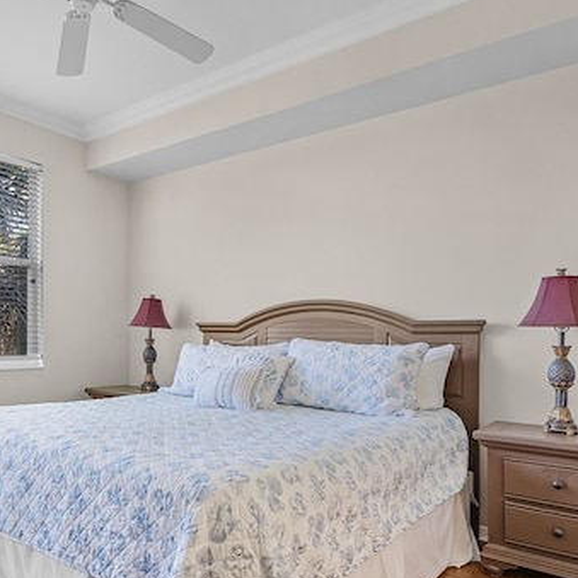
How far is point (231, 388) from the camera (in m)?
2.85
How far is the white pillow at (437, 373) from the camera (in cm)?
283.0
